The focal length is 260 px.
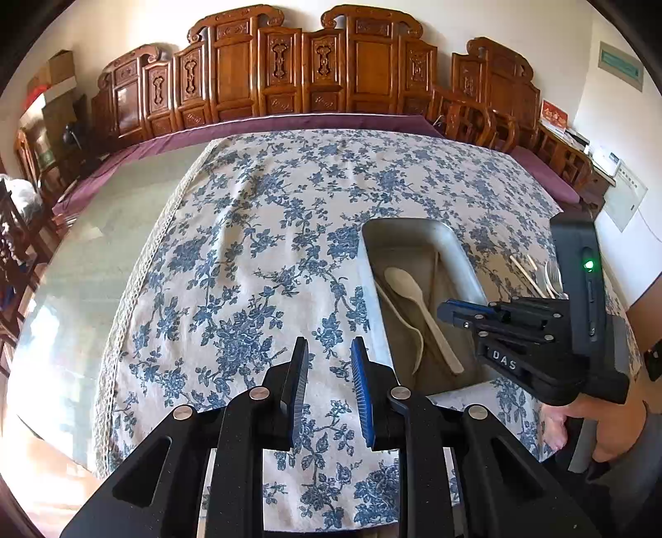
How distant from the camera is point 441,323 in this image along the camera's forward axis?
277 mm

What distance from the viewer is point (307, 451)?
19.4 centimetres

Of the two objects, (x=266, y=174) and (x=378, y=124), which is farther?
(x=378, y=124)

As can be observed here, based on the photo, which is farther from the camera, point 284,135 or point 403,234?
point 284,135

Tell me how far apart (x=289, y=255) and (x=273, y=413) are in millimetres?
272

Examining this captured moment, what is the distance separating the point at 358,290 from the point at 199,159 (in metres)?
0.522

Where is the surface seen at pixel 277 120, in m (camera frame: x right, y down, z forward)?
(-0.252, -0.759, 1.006)

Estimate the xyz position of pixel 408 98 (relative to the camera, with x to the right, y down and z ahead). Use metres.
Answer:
(0.409, -0.968, 1.043)

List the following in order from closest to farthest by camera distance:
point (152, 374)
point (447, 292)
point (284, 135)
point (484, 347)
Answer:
point (484, 347)
point (152, 374)
point (447, 292)
point (284, 135)

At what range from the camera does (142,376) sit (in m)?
0.220

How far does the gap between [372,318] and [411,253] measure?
13.3 centimetres

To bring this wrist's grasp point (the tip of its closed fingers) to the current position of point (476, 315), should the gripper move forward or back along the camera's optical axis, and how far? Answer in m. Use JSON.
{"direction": "forward", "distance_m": 0.052}

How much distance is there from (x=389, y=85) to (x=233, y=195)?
114.3cm

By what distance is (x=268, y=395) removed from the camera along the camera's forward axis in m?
0.080

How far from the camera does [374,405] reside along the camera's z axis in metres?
0.079

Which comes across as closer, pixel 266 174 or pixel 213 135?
pixel 266 174

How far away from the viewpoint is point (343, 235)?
36.0cm

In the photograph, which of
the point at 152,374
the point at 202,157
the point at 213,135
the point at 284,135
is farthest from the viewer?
the point at 213,135

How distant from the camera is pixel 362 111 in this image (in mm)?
1098

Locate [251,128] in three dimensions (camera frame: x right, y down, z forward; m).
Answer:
(-0.355, -0.687, 0.950)

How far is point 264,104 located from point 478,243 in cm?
123.2

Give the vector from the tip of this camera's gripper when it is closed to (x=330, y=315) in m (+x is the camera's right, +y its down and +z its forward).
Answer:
(0.000, 0.003, 0.150)

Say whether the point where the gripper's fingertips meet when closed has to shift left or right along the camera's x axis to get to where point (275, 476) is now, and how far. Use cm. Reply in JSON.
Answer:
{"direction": "left", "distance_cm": 4.9}

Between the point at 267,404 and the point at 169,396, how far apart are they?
218 mm

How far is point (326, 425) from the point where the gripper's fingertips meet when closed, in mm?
127

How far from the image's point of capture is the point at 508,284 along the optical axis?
0.315 m

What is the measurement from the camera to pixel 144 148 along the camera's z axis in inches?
36.99
